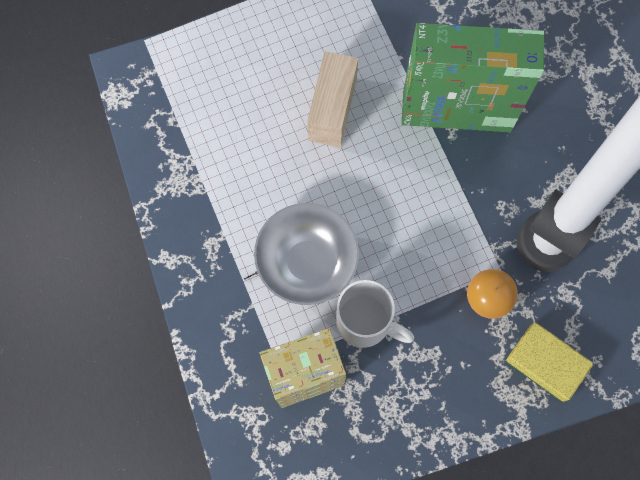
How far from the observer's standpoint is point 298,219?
133.0 cm

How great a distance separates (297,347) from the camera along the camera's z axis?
1.146m

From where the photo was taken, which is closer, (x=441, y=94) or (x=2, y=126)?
(x=441, y=94)

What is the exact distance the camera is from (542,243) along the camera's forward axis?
127.7 centimetres

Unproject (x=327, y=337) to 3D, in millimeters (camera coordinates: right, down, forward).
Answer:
(9, 120, 1149)

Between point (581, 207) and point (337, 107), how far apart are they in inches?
14.55

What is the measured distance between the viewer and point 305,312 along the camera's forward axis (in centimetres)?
132.1

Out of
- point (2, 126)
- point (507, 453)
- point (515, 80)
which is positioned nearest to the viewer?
point (515, 80)

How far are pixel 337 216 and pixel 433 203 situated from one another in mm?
151

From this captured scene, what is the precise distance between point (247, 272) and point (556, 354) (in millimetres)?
442

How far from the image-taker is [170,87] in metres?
1.405

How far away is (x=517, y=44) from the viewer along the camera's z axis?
1176mm

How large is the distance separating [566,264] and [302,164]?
1.320ft

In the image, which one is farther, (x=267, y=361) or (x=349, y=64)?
(x=349, y=64)

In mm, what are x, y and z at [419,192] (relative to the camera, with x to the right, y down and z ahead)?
(145, -69, 1361)

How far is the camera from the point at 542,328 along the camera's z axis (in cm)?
127.6

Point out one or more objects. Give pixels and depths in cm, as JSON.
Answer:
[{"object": "mug", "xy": [368, 315], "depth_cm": 131.5}, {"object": "box", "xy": [470, 76], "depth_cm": 120.2}]

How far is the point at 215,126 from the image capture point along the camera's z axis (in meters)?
1.389
